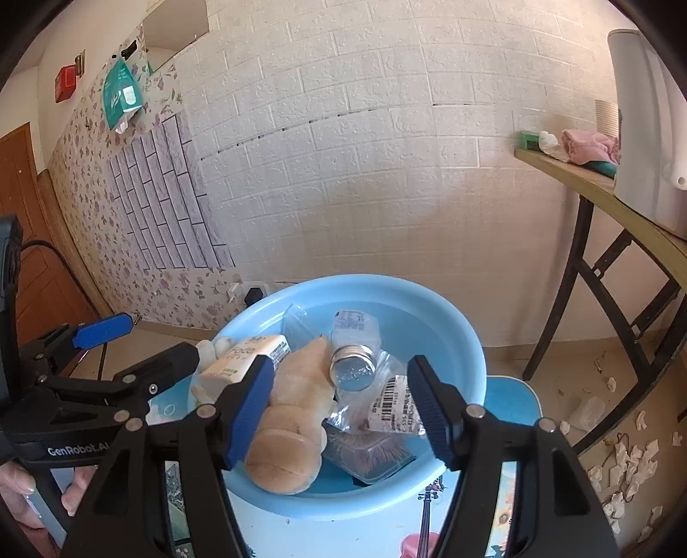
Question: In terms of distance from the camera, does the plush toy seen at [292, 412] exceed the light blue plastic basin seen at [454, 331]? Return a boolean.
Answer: false

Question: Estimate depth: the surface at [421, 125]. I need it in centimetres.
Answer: 49.3 cm

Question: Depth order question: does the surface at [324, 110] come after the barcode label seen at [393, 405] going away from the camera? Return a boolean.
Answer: true

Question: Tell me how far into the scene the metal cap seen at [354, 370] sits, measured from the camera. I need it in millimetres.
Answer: 171 mm

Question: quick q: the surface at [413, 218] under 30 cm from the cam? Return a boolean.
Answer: false

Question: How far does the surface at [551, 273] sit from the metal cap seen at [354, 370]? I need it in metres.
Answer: 0.763 m

